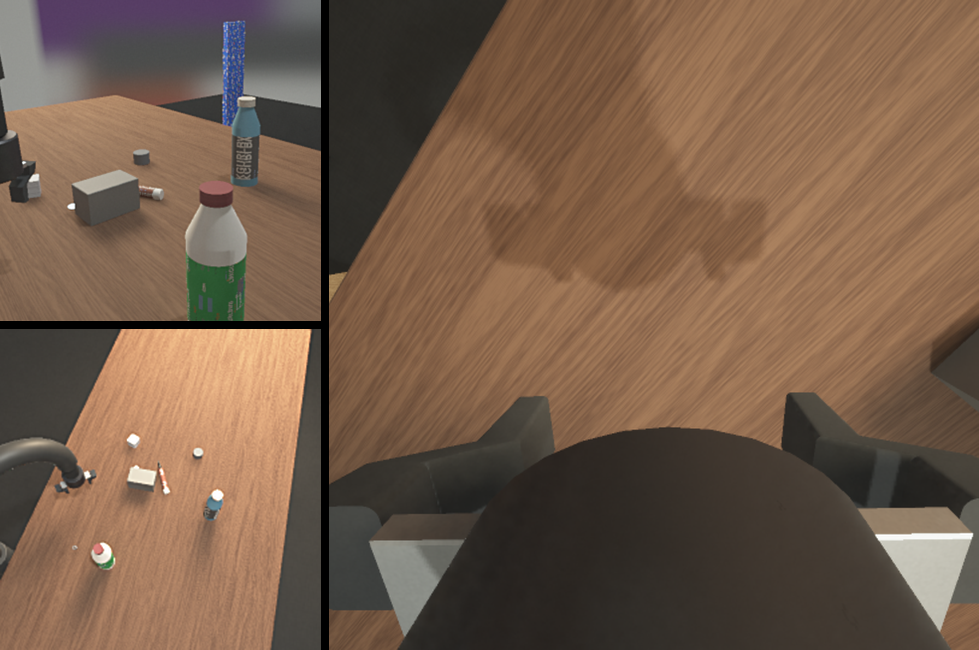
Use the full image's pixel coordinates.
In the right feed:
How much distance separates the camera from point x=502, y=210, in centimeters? ~18.0 cm
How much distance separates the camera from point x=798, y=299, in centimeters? ~18.8 cm
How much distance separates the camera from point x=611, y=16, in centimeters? ~15.3 cm
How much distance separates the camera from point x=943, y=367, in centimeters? ~19.3 cm
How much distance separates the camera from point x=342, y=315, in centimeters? ~20.1 cm
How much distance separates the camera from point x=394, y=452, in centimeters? ~22.9 cm
